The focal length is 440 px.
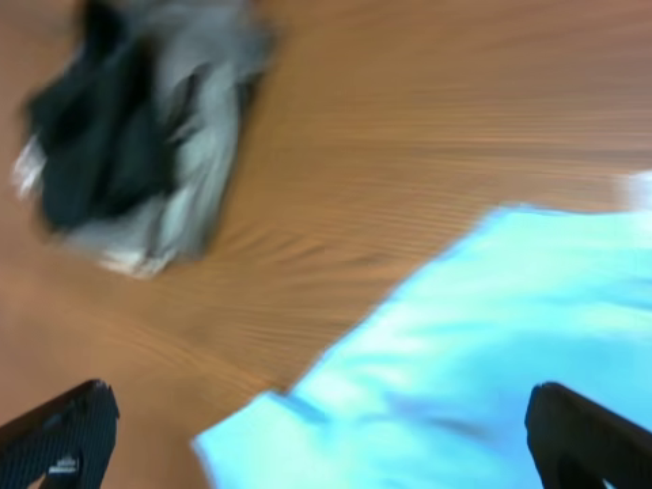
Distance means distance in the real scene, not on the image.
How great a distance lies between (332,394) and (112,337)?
0.280m

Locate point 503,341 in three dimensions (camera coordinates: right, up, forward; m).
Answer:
(0.115, -0.063, 0.287)

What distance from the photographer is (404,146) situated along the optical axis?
353 mm

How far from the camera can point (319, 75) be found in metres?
0.412

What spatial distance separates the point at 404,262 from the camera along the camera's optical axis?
33.3 cm

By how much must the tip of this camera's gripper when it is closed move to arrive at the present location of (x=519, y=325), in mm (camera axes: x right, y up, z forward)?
(126, -18, 189)

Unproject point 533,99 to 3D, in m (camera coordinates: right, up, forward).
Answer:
(0.146, 0.102, 0.310)

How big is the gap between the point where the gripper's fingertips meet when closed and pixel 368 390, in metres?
0.243

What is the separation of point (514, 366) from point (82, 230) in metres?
0.408

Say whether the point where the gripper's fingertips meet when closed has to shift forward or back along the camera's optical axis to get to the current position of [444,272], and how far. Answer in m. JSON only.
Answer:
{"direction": "forward", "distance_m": 0.220}

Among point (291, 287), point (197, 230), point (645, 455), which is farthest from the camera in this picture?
point (197, 230)

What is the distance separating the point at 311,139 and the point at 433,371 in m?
0.225

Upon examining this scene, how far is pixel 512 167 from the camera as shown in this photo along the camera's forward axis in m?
0.307

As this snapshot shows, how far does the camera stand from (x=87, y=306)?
515mm

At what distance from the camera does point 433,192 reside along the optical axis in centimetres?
33.3

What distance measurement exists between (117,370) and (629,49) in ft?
1.728

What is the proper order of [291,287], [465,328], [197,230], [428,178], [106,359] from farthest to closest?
[106,359] → [197,230] → [291,287] → [428,178] → [465,328]

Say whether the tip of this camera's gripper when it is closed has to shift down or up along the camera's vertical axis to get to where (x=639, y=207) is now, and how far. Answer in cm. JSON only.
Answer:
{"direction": "up", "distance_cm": 5.7}

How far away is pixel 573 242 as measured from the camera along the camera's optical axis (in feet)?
0.915

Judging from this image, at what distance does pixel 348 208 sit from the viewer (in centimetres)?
36.6

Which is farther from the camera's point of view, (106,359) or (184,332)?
(106,359)

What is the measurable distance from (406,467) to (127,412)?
29.7cm

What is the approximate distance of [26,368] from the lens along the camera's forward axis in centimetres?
55.3

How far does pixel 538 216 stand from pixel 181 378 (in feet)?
1.113

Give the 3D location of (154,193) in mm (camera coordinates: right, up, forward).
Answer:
(-157, 47, 400)

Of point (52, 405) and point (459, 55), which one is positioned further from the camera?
point (459, 55)

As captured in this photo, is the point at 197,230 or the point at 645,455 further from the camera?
the point at 197,230
